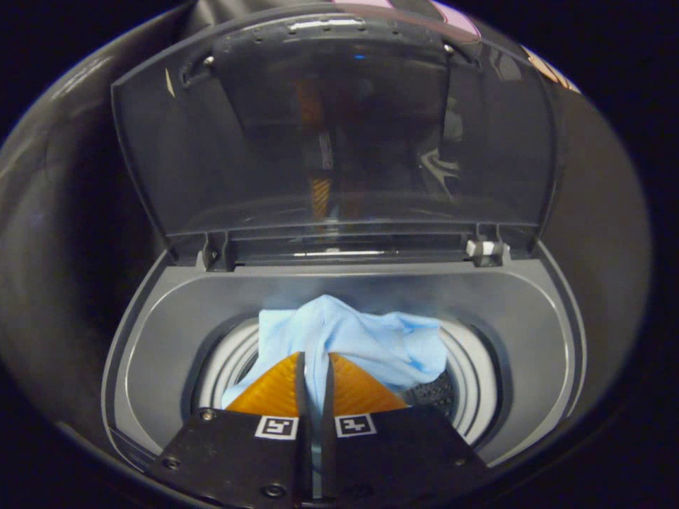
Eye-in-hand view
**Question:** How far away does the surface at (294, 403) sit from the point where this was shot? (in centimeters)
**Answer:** 7.7 centimeters

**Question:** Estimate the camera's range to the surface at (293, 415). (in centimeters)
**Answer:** 6.7 centimeters

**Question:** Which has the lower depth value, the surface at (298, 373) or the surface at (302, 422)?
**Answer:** the surface at (302, 422)

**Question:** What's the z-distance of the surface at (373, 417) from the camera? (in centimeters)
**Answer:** 6.3 centimeters

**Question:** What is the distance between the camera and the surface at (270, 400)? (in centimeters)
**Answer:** 7.7 centimeters

